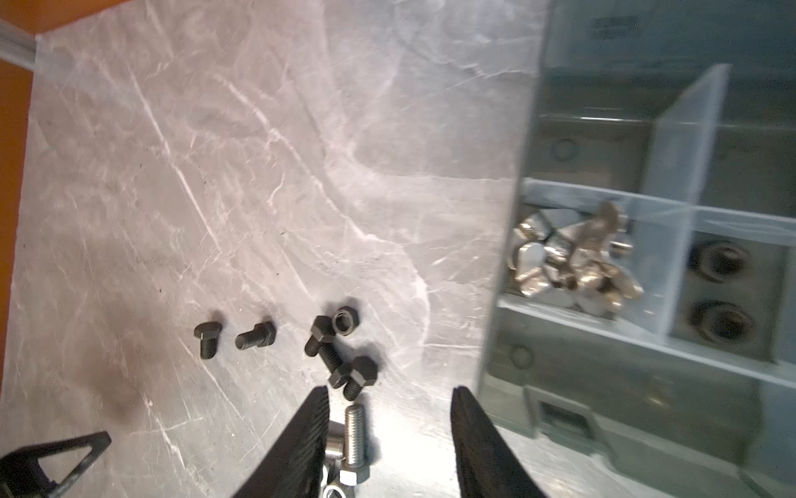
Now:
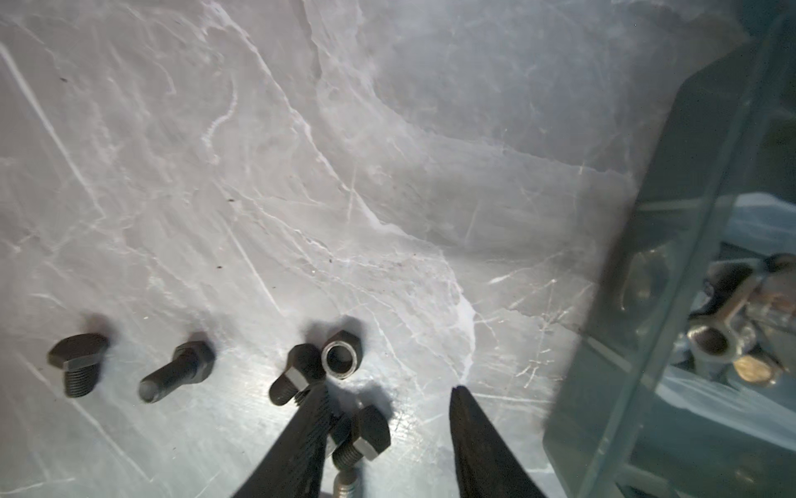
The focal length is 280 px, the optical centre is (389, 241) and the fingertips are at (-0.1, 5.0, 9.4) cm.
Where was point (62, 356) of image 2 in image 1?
[200, 330]
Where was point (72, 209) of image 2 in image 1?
[206, 250]
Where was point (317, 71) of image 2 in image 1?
[324, 153]
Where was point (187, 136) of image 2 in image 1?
[260, 201]
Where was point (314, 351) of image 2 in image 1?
[327, 319]
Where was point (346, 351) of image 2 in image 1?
[347, 317]
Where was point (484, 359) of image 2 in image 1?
[437, 318]
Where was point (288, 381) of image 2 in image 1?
[314, 338]
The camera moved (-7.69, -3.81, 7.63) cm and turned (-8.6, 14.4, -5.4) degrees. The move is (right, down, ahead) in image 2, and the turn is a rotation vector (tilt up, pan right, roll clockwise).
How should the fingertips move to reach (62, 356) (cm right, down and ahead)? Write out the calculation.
Same point in image 1: (200, 330)
Lens distortion: small
With the camera's turn undone = (200, 330) rotated by (8.6, -14.4, 5.4) degrees = (76, 276)
Shift in y = 276 - 356 = -80 px
Pixels from centre = 276 - 241 = 35 px
Depth = (focal length × move down - pixels from centre × move ahead) / shift = (280 × (-3.81) - 35 × 7.63) / (-80) = (-1066.8 - 267.05) / (-80) = -1333.85 / (-80) = 16.7 cm
Right of the camera ≈ -19.6 cm
Down from the camera ≈ 6.5 cm
Offset = (right, down, depth) - fingertips = (-19.6, 6.5, 16.7) - (-0.1, 5.0, 9.4) = (-19.5, 1.5, 7.3) cm
Between the fingers? no
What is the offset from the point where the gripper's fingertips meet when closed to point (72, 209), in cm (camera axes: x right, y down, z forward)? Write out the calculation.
Same point in image 1: (206, 250)
Lens distortion: small, but non-square pixels can throw off triangulation
Depth by eye ≈ 17.8 cm
Right of the camera = (x - centre x) × depth / focal length = (72 - 389) × 17.8 / 280 = -20.2 cm
Down from the camera = (y - centre y) × depth / focal length = (209 - 241) × 17.8 / 280 = -2.0 cm
Offset = (right, down, depth) - fingertips = (-20.2, -2.0, 17.8) - (-0.1, 5.0, 9.4) = (-20.1, -7.0, 8.4) cm
Between the fingers? no
